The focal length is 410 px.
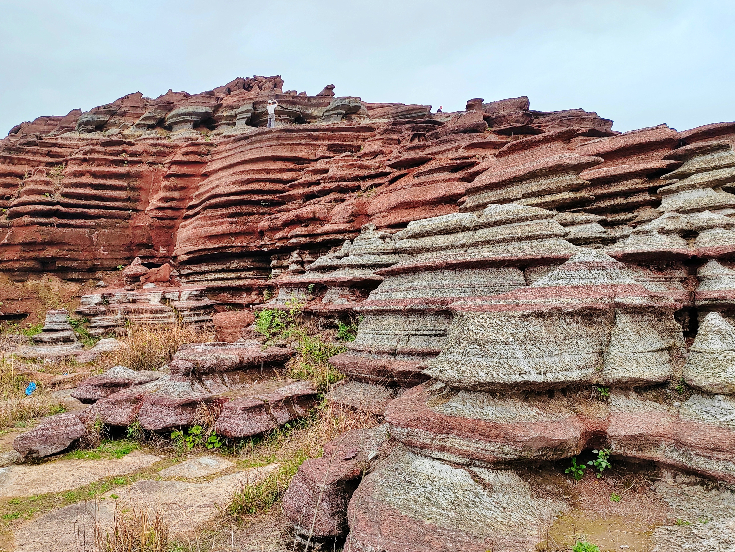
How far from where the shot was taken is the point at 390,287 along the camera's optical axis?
545 centimetres

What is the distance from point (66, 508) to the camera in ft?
10.7

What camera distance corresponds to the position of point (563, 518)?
215cm

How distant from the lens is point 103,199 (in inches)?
556

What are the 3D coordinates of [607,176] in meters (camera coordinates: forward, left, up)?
(6.21, -3.66, 1.51)

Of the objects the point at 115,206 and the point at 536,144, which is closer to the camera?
the point at 536,144

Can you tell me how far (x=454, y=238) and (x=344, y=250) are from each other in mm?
2802

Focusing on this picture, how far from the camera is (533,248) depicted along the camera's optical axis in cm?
452

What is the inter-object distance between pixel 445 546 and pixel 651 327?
230 centimetres

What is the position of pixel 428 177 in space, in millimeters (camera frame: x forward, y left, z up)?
(9023, -1347, 2181)

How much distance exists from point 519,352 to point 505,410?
366 mm

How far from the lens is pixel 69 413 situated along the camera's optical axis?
16.1 ft

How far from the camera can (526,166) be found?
250 inches

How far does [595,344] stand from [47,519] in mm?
4243

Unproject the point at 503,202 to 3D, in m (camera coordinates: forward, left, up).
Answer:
(6.38, -2.13, 1.14)

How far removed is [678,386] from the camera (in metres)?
2.81

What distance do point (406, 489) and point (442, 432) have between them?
1.22ft

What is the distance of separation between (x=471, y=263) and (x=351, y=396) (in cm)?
203

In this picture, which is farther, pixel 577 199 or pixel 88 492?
pixel 577 199

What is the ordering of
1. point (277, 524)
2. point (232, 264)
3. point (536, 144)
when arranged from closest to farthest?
point (277, 524)
point (536, 144)
point (232, 264)

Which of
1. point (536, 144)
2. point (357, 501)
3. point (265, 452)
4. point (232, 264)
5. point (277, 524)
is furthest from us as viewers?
point (232, 264)

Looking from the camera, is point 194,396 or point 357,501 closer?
point 357,501

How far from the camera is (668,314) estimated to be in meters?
3.16
